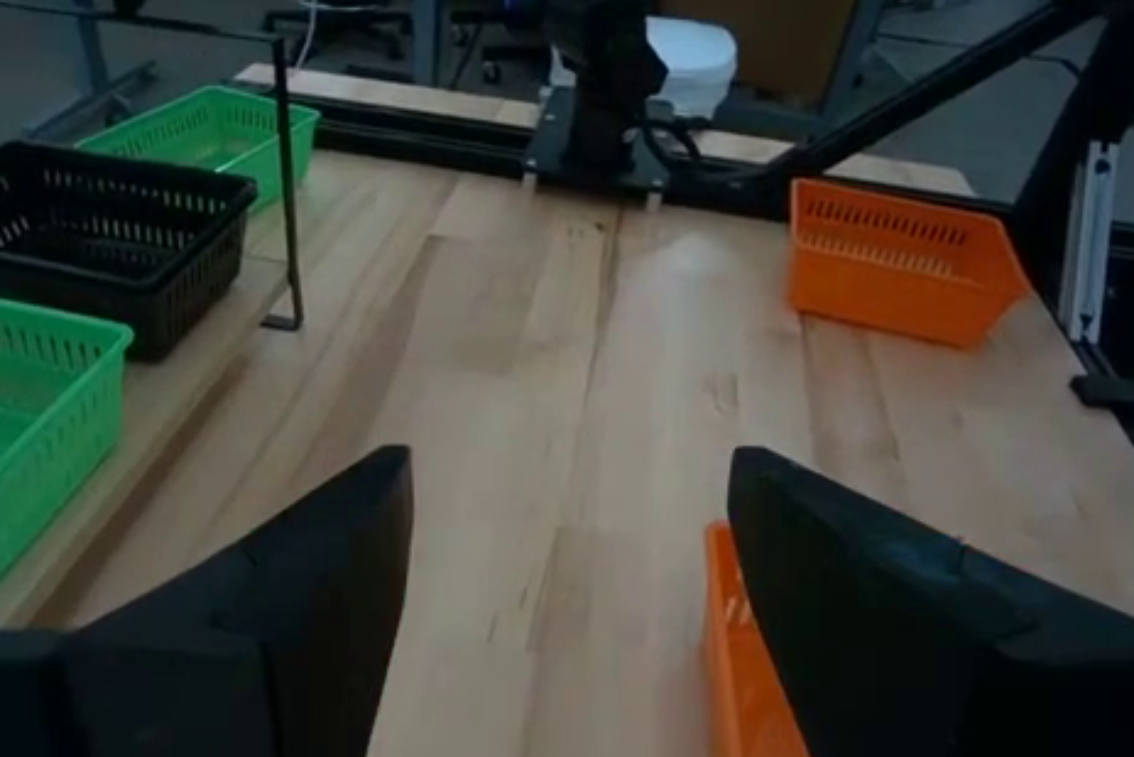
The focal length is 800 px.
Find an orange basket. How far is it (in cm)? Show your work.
Location: (931, 297)
Opposite edges: (794, 244), (1024, 291)
Size in pixels = sqrt((1024 - 794)^2 + (291 - 244)^2) = 235 px
Physical size ≈ 14.9 cm
Depth = focal length * physical size / size in pixels = 800 * 14.9 / 235 = 50.7 cm
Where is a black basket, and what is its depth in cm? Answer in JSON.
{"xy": [72, 231], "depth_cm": 47.7}
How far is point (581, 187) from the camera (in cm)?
68.1
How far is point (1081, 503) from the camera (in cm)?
43.8
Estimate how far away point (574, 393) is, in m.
0.477
